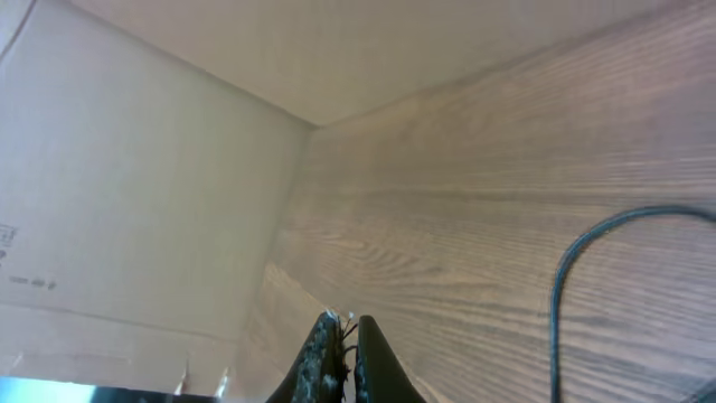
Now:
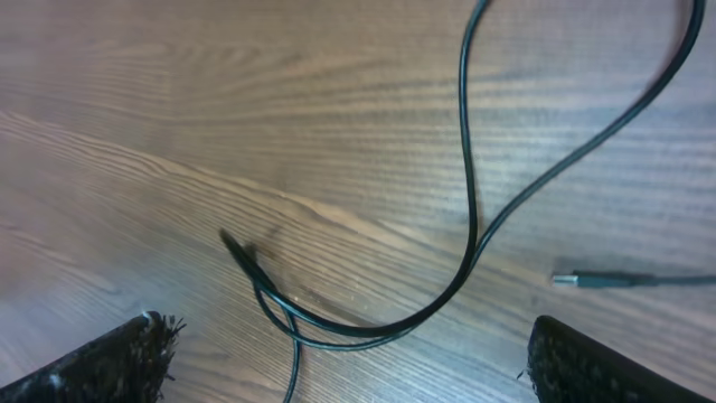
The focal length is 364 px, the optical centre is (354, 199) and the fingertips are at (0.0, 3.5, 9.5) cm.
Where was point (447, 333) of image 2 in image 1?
out of view
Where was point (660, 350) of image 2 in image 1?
out of view
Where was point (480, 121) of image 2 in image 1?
[569, 358]
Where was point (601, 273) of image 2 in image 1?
out of view
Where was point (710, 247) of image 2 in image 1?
out of view
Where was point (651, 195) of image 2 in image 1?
out of view
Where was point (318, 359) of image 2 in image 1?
out of view
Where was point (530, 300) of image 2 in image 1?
out of view
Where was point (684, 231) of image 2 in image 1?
out of view
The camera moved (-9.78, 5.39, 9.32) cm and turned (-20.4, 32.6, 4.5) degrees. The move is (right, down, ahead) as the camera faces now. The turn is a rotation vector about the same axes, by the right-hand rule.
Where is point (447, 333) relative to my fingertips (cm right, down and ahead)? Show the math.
Same point in image 1: out of view, so can't triangulate
Depth ≈ 25.0 cm
Right of the camera = (x − centre x) × depth / focal length = (447 − 354) × 25.0 / 364 = 6.4 cm
Down from the camera = (y − centre y) × depth / focal length = (333 − 199) × 25.0 / 364 = 9.2 cm
From the fingertips = (right, down, depth) − fingertips = (6.4, 9.2, 25.0) − (0.0, 3.5, 9.5) = (6.4, 5.7, 15.5) cm
Is that point where the fingertips would close? no
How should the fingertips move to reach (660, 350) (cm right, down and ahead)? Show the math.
Same point in image 1: out of view, so can't triangulate
Depth ≈ 19.7 cm
Right of the camera ≈ 16.8 cm
Down from the camera ≈ 8.3 cm
From the fingertips = (right, down, depth) − fingertips = (16.8, 8.3, 19.7) − (0.0, 3.5, 9.5) = (16.8, 4.8, 10.2) cm
Is that point where the fingertips would close? no
